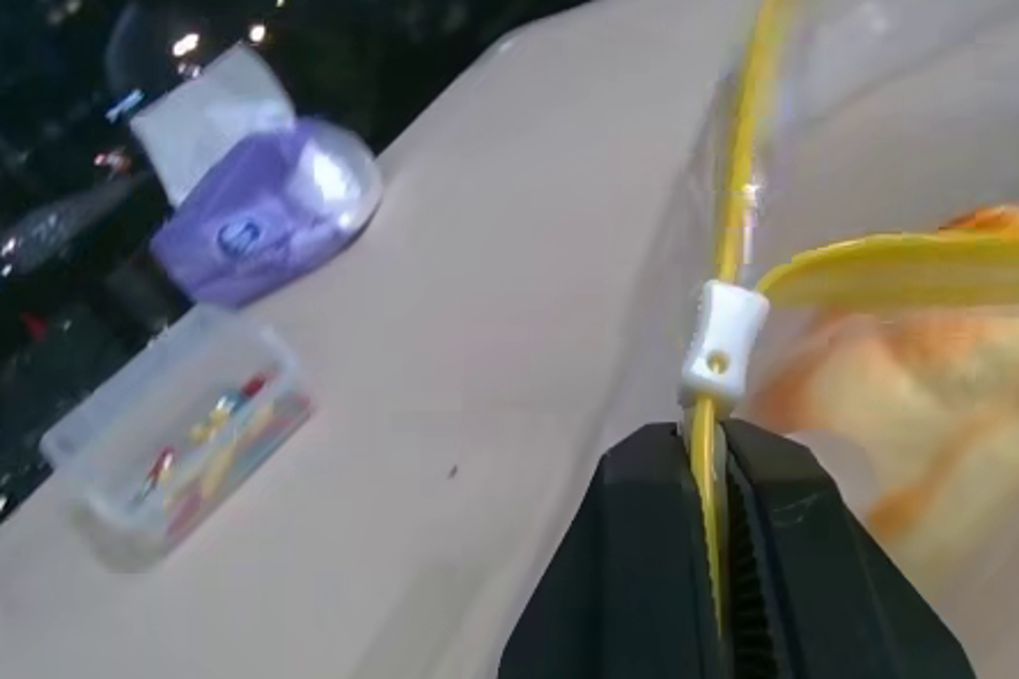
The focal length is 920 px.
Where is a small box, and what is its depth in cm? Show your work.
Position in the image: (182, 425)
Edge pixels: (90, 507), (274, 335)
Apparent size = √((274 − 90)² + (507 − 335)²) = 252 px
Actual size ≈ 12.5 cm
Distance = focal length × actual size / apparent size = 920 × 12.5 / 252 = 45.6 cm
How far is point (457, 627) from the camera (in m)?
0.249
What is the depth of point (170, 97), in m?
0.565
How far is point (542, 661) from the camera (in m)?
0.067
